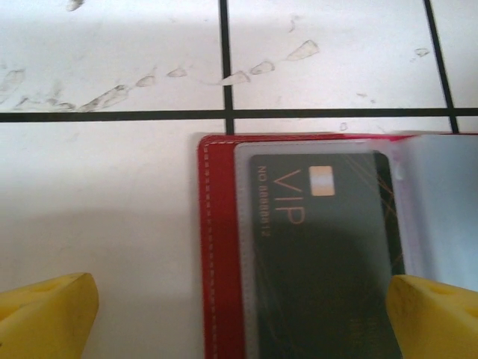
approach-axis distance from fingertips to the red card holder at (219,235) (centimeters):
1.8
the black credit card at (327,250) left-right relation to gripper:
right
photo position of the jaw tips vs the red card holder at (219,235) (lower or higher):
lower
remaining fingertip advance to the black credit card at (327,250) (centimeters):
1.4
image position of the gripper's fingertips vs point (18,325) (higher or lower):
higher
